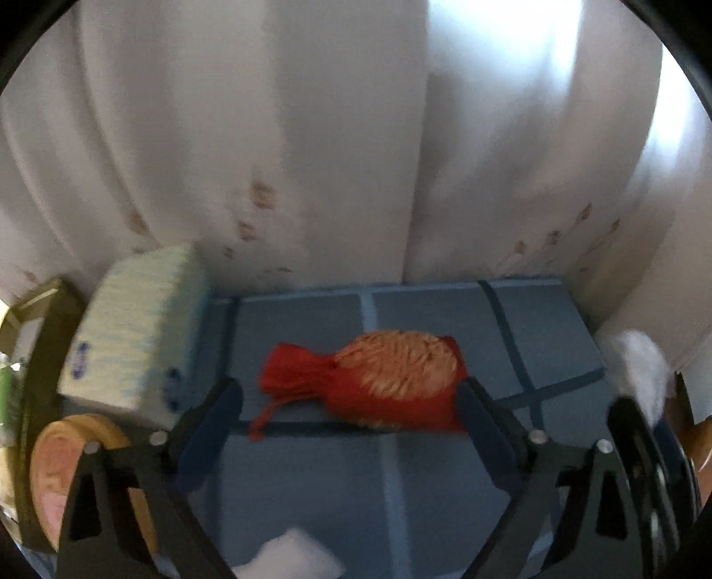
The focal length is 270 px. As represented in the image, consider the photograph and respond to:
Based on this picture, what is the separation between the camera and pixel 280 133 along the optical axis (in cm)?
11.8

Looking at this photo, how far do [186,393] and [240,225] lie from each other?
121 millimetres

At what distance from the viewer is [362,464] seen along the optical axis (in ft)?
0.44

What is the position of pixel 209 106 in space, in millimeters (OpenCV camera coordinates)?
(-72, -103, 100)

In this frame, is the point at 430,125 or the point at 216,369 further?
the point at 216,369

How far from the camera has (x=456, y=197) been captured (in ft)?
0.53

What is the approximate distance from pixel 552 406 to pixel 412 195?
0.17 m

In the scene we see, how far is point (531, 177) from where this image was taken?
5.57 inches

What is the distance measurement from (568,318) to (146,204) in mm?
358

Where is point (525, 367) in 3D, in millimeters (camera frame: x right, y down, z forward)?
(128, 45, 164)

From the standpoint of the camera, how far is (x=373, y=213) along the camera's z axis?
0.542ft

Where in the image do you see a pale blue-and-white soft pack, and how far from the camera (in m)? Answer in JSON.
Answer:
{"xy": [133, 329], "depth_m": 0.131}

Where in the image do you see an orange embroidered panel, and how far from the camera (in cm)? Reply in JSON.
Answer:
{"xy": [382, 382], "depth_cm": 12.3}

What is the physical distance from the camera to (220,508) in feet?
0.37

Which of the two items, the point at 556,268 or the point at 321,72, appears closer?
the point at 321,72

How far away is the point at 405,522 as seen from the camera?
0.11 metres

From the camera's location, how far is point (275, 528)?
4.23 inches

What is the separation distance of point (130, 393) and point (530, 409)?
245 millimetres

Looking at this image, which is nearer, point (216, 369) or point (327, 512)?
point (327, 512)
